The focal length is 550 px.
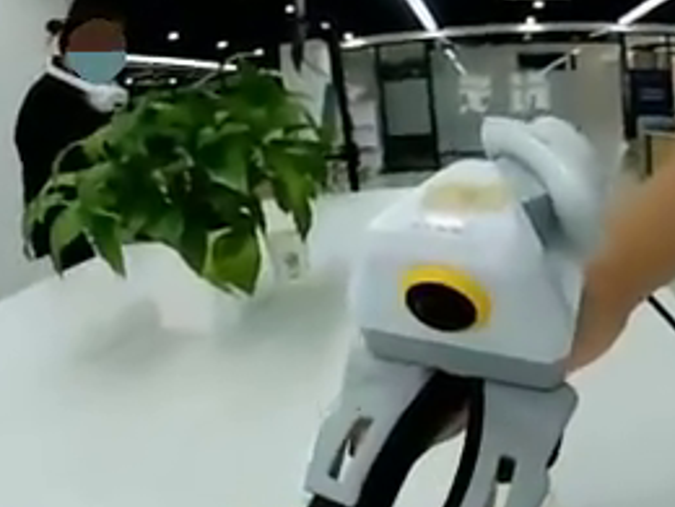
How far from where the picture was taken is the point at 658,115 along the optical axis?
503.3cm

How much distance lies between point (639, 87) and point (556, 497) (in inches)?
235.66

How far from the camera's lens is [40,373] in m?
0.600

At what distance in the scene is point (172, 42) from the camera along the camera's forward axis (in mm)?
5017

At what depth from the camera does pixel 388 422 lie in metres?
0.190

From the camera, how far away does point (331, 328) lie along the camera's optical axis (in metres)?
0.651

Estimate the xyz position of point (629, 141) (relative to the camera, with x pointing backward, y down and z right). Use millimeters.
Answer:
(-5161, -1224, 3091)

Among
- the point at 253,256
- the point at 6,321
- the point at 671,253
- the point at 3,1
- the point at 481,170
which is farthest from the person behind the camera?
the point at 3,1

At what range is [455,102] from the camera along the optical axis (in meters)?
5.435

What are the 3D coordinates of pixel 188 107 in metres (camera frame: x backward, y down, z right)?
(-0.661, -0.186, -0.188)

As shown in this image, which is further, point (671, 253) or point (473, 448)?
point (671, 253)

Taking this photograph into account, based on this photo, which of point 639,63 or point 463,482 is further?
point 639,63

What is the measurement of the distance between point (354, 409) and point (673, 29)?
6549 mm

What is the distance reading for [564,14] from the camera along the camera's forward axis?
5.142 meters

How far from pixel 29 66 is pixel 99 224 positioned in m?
3.071

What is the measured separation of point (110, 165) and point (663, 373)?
628 mm

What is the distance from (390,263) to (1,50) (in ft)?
11.436

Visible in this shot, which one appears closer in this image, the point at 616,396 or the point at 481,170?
the point at 481,170

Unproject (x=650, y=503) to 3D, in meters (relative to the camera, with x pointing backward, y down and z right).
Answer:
(-0.282, 0.155, 0.201)

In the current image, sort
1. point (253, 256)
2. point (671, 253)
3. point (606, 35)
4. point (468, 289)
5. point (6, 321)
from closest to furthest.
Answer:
point (468, 289) < point (671, 253) < point (253, 256) < point (6, 321) < point (606, 35)

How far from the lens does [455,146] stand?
5.502m

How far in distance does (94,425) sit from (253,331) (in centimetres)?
24.9

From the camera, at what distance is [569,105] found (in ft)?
17.301
